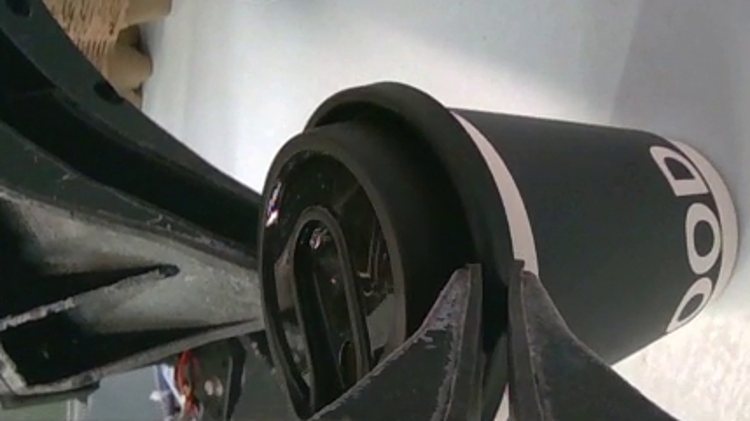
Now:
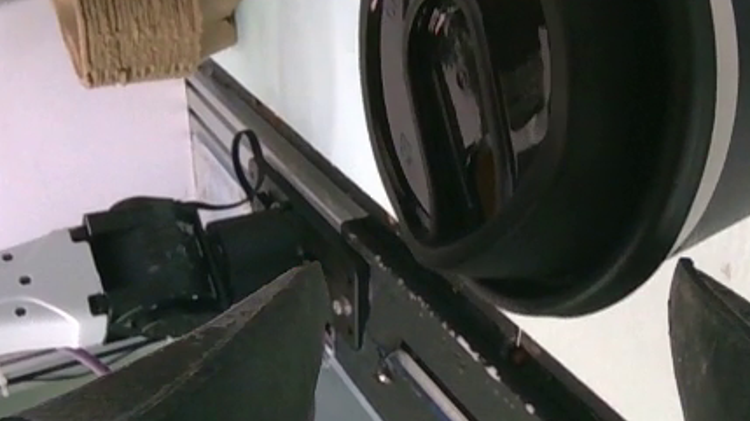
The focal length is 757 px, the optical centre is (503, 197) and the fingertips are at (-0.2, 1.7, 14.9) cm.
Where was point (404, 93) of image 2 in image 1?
[291, 288]
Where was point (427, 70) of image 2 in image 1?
[308, 272]
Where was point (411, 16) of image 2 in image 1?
[296, 233]
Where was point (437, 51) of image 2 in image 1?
[316, 259]
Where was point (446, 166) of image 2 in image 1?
[324, 353]
